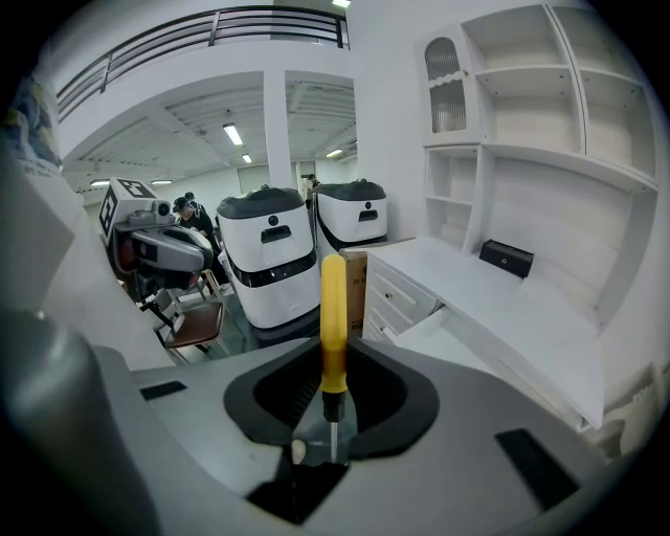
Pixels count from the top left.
the screwdriver @ 332,314 / the spot at pixel 482,237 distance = 951 millimeters.
the screwdriver @ 332,314 distance to camera = 100 millimeters.
d_depth(the spot at pixel 209,164, the spot at pixel 409,141) = 2673 millimeters.
